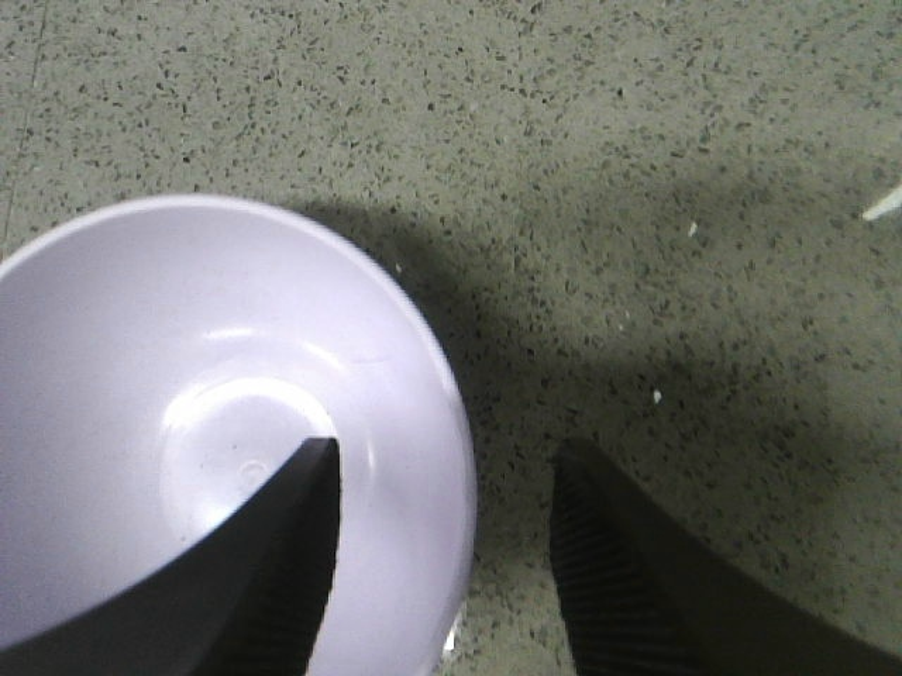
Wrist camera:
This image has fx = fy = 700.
The side offset from the fingertips to the bowl at (189,334) works out to 7 cm to the left.
Along the gripper's pointing direction, the bowl at (189,334) lies ahead of the fingertips by 8 cm.
